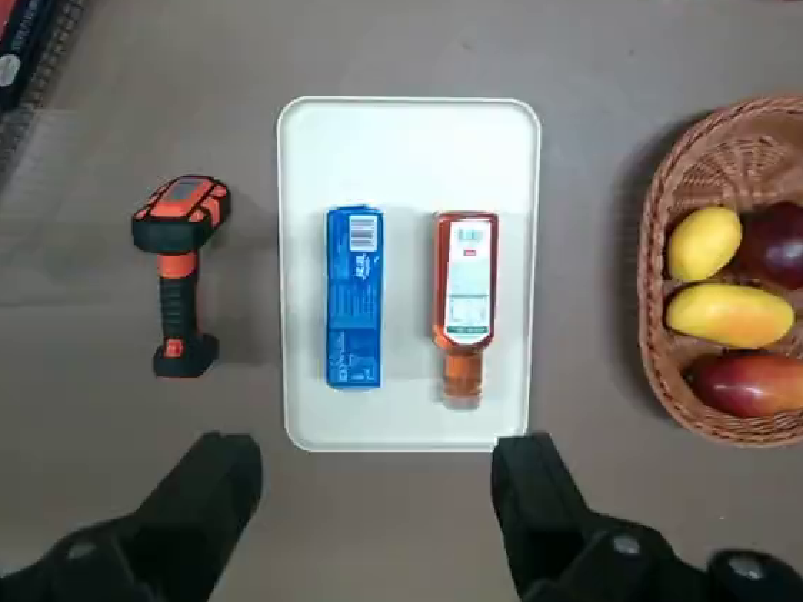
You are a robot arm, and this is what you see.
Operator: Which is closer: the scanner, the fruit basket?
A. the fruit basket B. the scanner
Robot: B
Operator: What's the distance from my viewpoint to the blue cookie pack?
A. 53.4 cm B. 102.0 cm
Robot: A
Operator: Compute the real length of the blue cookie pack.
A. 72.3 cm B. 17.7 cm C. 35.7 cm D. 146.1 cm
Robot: B
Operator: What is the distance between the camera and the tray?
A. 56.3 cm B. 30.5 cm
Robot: A
